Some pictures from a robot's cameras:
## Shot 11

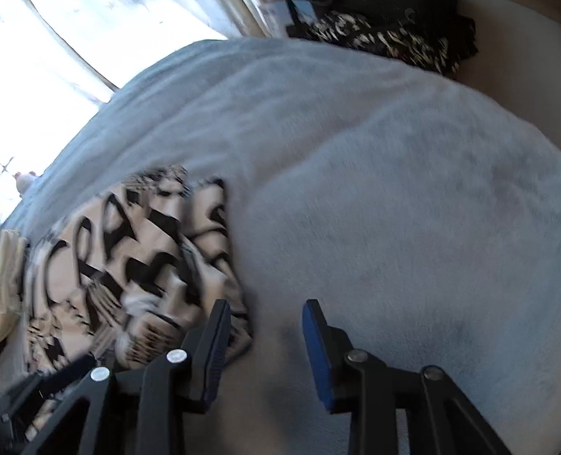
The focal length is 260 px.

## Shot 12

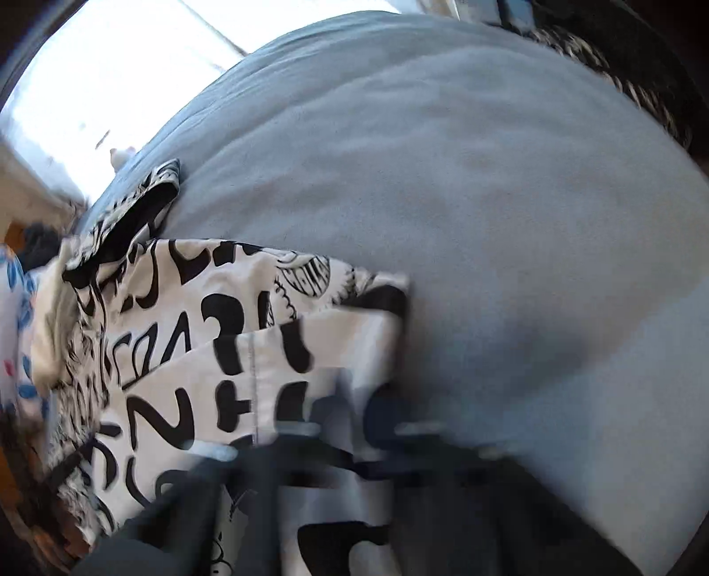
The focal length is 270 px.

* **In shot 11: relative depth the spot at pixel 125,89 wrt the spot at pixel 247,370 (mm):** 637
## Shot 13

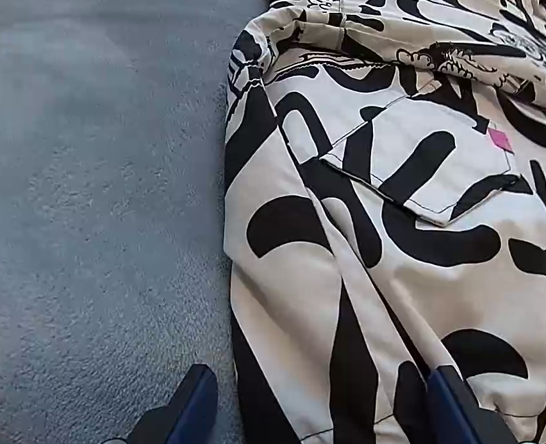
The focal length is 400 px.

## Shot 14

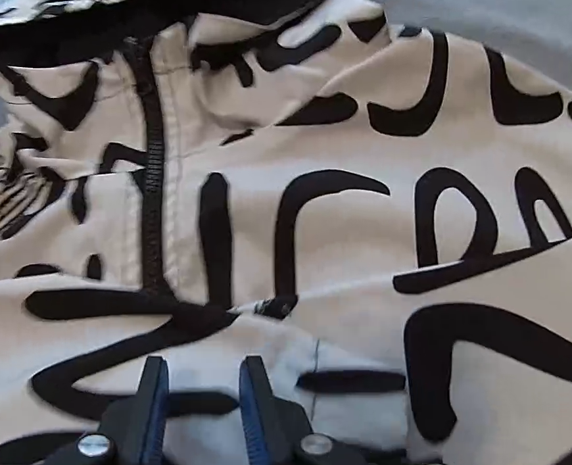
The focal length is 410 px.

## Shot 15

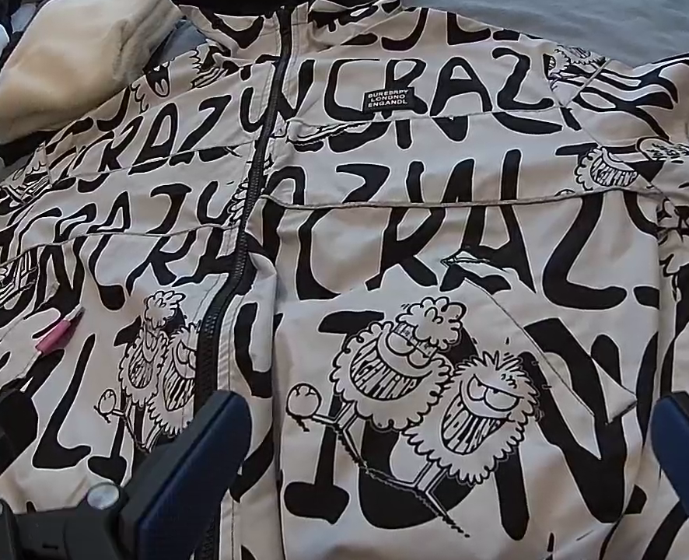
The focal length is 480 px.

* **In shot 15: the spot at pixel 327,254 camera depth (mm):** 275
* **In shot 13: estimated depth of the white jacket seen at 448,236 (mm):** 140
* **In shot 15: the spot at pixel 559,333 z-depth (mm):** 199
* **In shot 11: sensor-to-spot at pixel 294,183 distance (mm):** 243
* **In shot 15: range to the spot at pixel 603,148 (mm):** 268
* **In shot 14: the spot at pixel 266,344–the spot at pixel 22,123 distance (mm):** 189
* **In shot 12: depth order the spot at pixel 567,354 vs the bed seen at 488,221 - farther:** bed seen at 488,221
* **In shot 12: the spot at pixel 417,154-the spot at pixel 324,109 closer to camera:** spot at pixel 417,154
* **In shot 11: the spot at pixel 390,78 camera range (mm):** 295
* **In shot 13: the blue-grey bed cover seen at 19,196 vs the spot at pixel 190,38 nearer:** blue-grey bed cover seen at 19,196
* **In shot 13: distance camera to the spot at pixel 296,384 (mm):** 111
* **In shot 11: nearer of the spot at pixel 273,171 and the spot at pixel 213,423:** spot at pixel 213,423
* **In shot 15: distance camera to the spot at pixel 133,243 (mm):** 327
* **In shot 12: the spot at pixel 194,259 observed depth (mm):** 172
